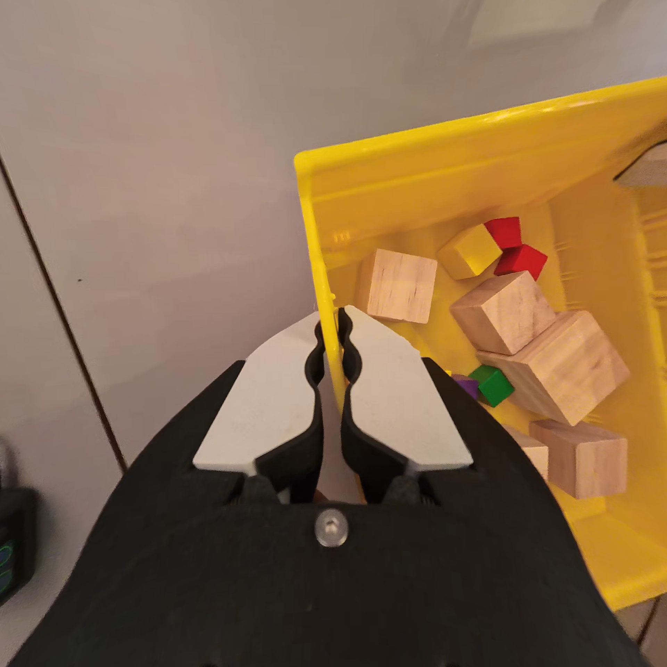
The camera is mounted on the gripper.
1. Which of the yellow box seen at x=433, y=173 and the point at x=436, y=442 is at the front, depth-wise?
the point at x=436, y=442
2. Which of the point at x=197, y=563 and the grey table seen at x=162, y=162 is at the front, depth-wise?
the point at x=197, y=563
3. Which of the point at x=299, y=364 and the point at x=469, y=112 is at the front, depth-wise?
the point at x=299, y=364
4. the depth at the point at x=82, y=231?
roughly 21 cm
5. In three-dimensional space, how far apart are the grey table seen at x=162, y=162 and the point at x=82, y=231?
roughly 8 cm
6. Estimate depth: the point at x=42, y=478.
roughly 22 cm
7. I need to know: is the point at x=19, y=325 over 40 cm from the camera? (Y/N)
N
